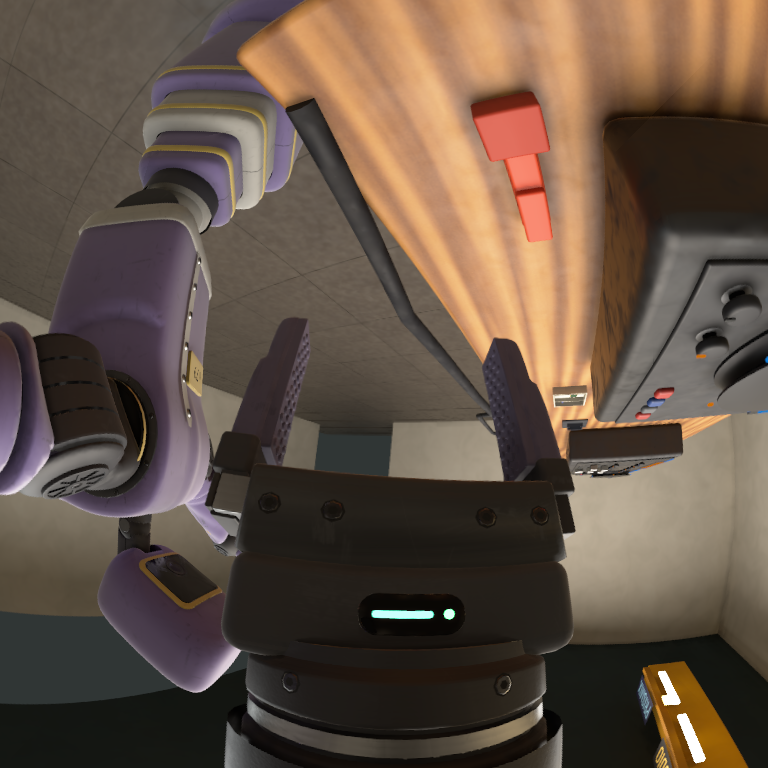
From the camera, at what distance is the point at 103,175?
92.4 centimetres

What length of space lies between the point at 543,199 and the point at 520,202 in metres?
0.020

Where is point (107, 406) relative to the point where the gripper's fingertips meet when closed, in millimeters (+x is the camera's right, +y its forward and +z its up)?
(-179, 36, -30)

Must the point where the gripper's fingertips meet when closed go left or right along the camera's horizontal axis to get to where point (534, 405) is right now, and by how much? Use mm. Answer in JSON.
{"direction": "right", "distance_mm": 41}

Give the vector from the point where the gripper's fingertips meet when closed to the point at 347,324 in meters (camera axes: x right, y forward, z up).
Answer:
(-0.251, 2.136, 0.383)

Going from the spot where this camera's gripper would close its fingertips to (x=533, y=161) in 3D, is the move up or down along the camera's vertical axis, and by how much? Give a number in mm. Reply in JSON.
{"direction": "up", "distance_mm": 157}

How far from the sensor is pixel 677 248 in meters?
0.136

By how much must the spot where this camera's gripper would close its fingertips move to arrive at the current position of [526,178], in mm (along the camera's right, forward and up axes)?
(110, 98, 151)

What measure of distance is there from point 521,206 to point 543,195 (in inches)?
0.90

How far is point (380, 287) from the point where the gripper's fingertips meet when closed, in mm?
1741

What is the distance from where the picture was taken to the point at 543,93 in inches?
6.55

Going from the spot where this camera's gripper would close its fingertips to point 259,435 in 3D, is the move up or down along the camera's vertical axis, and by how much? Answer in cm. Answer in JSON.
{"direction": "down", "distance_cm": 2.9}

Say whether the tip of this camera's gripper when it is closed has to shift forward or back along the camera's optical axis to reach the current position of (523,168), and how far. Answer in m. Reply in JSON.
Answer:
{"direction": "forward", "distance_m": 0.089}

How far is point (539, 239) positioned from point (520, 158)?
94mm

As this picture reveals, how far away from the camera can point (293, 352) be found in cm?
10.8

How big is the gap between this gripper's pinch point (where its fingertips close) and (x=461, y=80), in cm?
20.9

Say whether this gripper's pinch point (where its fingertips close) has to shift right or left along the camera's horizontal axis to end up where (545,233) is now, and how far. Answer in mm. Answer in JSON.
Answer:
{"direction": "right", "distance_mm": 145}

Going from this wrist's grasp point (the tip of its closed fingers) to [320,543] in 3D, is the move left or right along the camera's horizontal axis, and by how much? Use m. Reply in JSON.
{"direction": "left", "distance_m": 0.018}

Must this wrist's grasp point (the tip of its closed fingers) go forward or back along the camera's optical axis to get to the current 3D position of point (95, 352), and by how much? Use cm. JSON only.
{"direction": "forward", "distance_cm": 4.4}

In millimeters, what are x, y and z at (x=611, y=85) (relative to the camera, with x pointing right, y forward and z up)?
(163, 139, 214)
